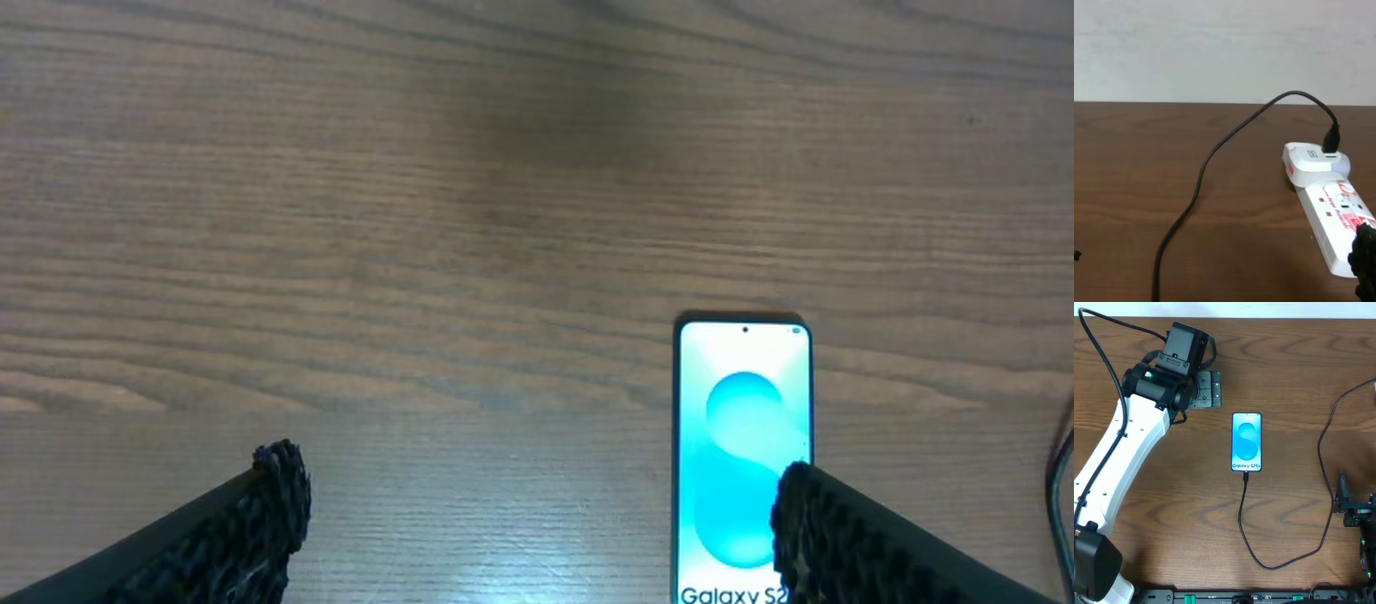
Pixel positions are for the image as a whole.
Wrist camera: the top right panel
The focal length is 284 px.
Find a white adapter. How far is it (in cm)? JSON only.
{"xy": [1311, 159], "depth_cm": 33.1}
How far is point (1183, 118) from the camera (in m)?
0.547
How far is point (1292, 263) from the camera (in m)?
0.275
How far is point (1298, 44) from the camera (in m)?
0.539
